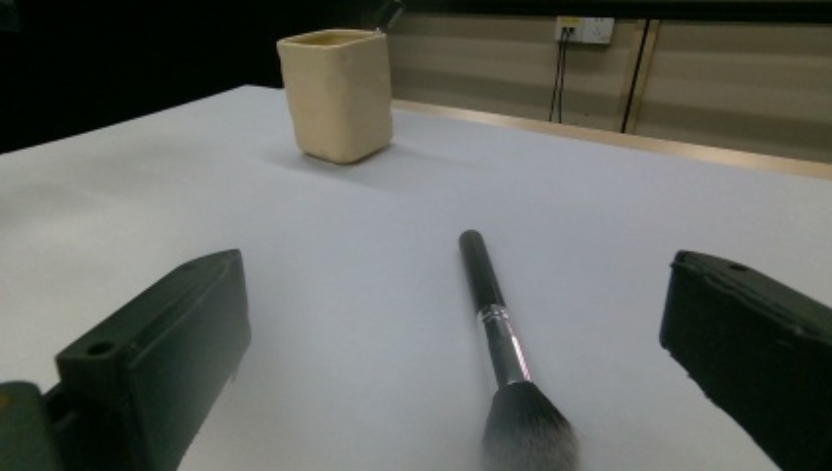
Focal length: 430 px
Q1. How wide does the hand have to open to take the cup? Measure in cm. Digits only.
A1. 9.6

Q2. Of the silver ferrule @ (509, 366) and the black makeup brush @ (530, 442), which lies nearer to the camera?
A2. black makeup brush

Q3. From the camera, how far is the cup? Measure in cm. Digits only.
A3. 35.3

